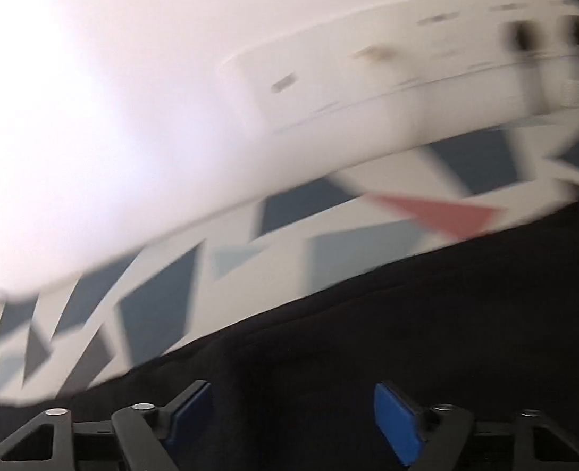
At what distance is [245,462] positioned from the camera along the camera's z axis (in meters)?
0.184

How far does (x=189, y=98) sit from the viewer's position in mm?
387

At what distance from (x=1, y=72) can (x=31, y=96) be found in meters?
0.055

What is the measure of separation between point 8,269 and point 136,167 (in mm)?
289

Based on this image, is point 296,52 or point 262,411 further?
point 296,52

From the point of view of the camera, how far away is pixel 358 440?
0.573 ft

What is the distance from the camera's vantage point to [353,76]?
0.372m

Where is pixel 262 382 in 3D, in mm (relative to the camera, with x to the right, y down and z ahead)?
(-16, 87, 224)

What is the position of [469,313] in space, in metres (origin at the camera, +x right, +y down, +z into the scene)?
(0.101, 0.041, 0.203)

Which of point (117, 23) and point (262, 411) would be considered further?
point (117, 23)

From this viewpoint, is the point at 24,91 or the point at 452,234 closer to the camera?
the point at 452,234

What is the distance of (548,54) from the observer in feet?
1.099

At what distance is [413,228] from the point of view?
317mm

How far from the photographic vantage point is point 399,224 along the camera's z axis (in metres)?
0.328

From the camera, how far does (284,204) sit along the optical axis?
17.01 inches

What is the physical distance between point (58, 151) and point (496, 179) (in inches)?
18.56

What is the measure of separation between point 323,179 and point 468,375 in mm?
300
